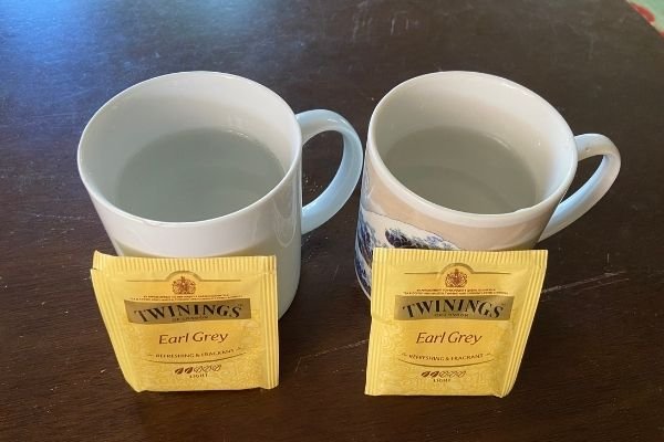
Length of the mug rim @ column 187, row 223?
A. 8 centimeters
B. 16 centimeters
A
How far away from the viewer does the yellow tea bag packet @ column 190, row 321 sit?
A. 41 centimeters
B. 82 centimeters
A
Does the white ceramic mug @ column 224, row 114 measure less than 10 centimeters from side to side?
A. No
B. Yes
B
